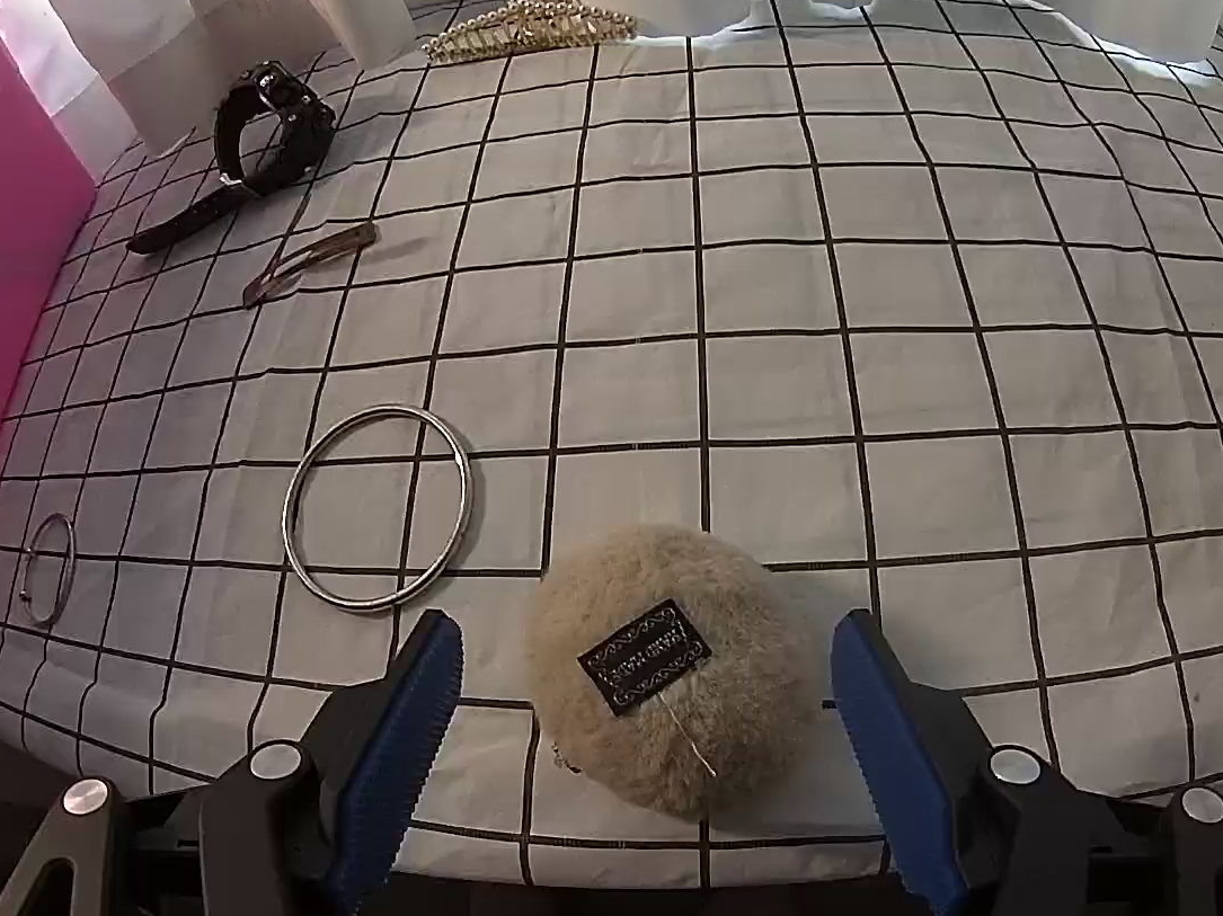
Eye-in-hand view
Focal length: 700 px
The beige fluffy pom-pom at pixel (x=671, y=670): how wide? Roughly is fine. roughly 6 centimetres
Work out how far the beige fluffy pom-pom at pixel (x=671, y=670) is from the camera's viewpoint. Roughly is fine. roughly 14 centimetres
